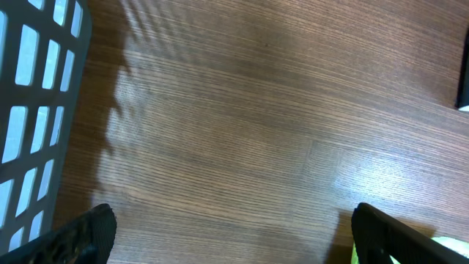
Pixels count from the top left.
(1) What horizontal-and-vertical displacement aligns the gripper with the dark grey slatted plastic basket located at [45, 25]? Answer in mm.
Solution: 107mm to the left; 68mm up
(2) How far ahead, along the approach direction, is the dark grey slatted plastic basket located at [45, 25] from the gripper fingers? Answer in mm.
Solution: ~75mm
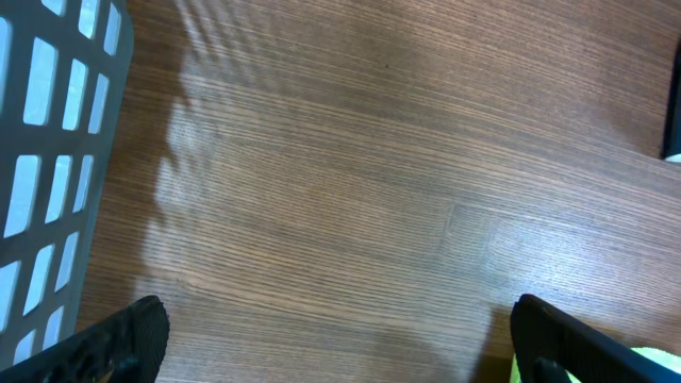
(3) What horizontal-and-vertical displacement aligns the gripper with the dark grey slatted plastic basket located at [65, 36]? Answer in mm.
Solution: 106mm to the left; 68mm up
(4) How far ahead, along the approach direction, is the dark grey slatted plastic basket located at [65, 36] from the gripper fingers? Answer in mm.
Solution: ~73mm
